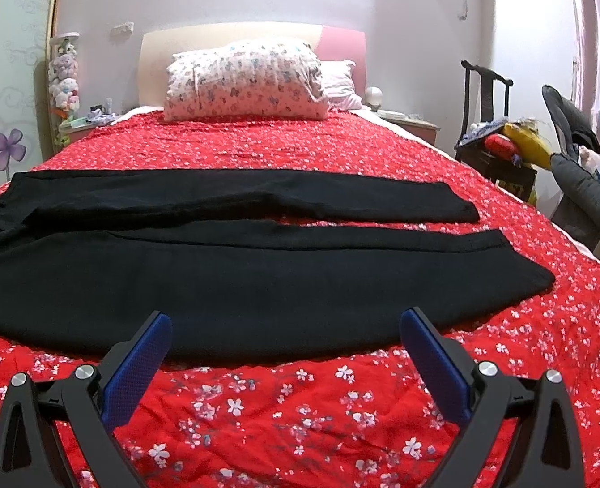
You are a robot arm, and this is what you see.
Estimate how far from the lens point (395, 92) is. About 164.1 centimetres from the camera.
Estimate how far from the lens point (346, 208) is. About 34.3 centimetres from the camera.
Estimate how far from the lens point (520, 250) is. About 30.0 centimetres from the camera.
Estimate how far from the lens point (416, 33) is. About 142.6 centimetres from the camera.
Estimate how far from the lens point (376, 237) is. About 29.3 centimetres from the camera.
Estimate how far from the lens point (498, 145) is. About 107.6 centimetres from the camera.
